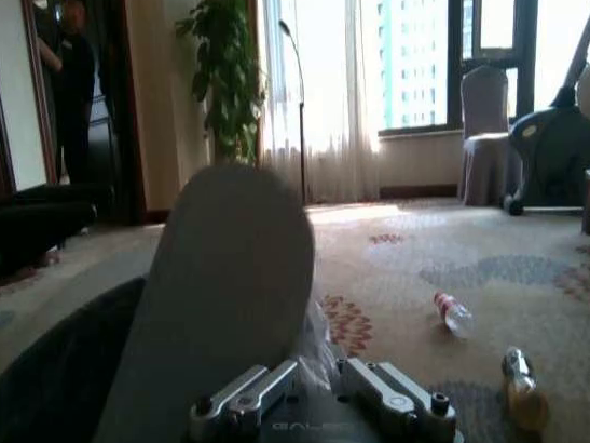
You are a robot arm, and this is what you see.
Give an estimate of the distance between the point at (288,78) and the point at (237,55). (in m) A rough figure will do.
0.7
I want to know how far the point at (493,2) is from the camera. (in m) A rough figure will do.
3.3
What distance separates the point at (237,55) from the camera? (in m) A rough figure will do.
3.3
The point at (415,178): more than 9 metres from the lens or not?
No.
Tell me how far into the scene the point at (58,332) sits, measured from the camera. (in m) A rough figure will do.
0.2
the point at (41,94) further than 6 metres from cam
No.
